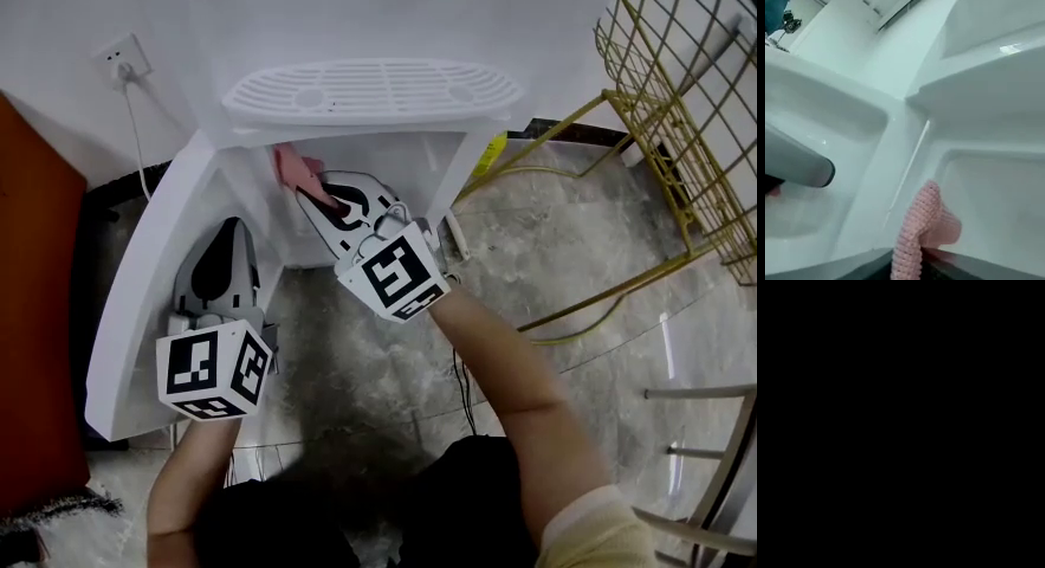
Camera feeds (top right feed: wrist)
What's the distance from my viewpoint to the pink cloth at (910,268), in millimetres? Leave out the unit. 73
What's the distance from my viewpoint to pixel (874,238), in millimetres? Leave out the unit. 137
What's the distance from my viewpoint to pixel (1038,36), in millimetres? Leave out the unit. 66
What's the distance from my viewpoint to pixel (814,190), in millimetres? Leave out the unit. 168
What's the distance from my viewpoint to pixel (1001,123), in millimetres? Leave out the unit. 113
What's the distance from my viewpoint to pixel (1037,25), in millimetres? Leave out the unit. 68
